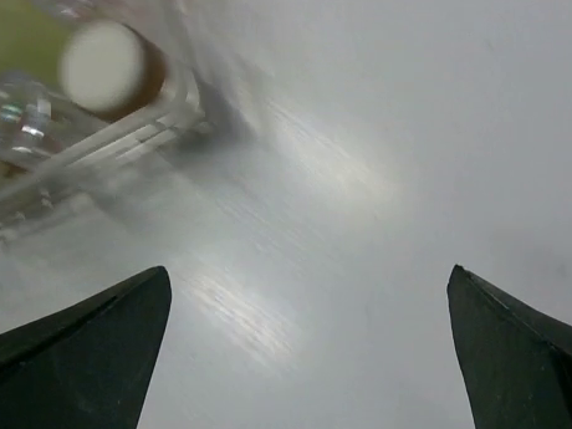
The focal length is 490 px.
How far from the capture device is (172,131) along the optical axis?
15.27 inches

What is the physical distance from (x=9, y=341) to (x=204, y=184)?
35.3 cm

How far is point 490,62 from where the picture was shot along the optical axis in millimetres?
376

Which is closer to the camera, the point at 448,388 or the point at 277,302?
the point at 448,388

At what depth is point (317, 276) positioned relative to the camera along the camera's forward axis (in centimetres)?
39.7

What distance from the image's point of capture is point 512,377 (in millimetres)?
94

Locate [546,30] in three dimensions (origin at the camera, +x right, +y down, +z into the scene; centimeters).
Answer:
(20.3, -14.4, 36.5)

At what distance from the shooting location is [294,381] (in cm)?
39.1

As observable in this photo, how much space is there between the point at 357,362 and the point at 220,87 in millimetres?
267

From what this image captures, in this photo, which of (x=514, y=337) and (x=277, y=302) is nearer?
(x=514, y=337)

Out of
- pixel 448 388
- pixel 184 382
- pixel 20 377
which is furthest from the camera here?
pixel 184 382

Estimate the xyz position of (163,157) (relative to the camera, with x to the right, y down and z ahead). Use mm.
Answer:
(-111, -52, 459)

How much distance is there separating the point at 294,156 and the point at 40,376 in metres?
0.343

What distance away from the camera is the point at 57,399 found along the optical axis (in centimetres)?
9.2

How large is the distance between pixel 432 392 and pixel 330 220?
0.153 m

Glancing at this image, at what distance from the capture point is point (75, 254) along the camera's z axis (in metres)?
0.475

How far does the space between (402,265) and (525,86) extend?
0.553 ft

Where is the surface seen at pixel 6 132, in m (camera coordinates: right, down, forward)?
(-0.203, -0.060, 0.372)

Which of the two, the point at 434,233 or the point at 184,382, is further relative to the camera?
the point at 184,382

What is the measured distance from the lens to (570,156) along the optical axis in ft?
1.140

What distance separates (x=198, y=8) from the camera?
0.470 metres

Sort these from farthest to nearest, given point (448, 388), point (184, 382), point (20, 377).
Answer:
point (184, 382)
point (448, 388)
point (20, 377)

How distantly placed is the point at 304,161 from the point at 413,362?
0.605 feet
